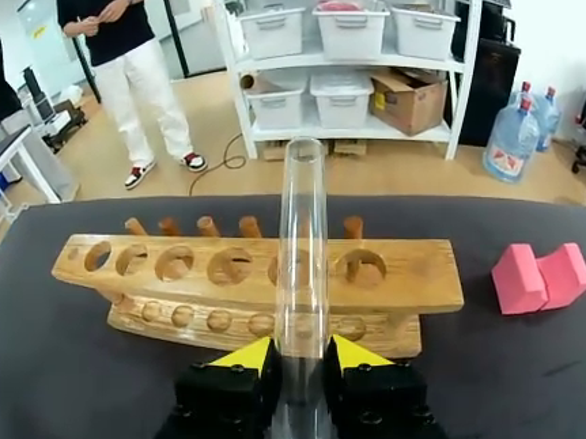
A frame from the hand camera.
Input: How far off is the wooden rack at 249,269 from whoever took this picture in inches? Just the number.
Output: 5.1
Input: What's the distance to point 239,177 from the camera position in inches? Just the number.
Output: 61.4
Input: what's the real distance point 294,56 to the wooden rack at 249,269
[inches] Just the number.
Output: 50.0
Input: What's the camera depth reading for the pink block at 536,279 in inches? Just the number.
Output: 5.8
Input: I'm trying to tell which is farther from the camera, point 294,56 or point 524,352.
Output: point 294,56
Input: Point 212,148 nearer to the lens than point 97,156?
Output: Yes
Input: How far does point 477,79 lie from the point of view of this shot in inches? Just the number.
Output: 46.7
